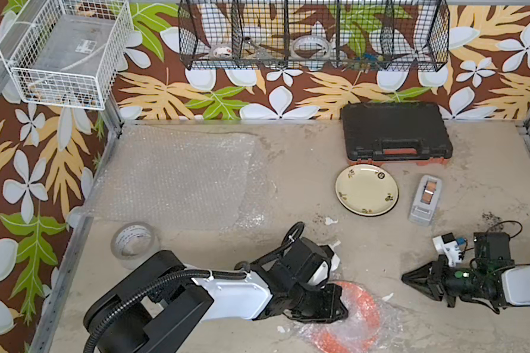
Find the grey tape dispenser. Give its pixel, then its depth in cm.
(422, 210), 101.5 cm
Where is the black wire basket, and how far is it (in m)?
(242, 21), 1.000 m
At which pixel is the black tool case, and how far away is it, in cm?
(373, 131), 117.8 cm
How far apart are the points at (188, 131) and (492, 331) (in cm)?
87.4
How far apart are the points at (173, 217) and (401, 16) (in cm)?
69.4
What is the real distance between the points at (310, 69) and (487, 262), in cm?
63.4
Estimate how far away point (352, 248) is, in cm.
98.8
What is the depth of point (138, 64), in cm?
111.9
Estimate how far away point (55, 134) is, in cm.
98.4
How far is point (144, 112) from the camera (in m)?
1.245
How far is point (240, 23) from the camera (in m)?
0.995
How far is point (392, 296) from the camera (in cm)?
91.8
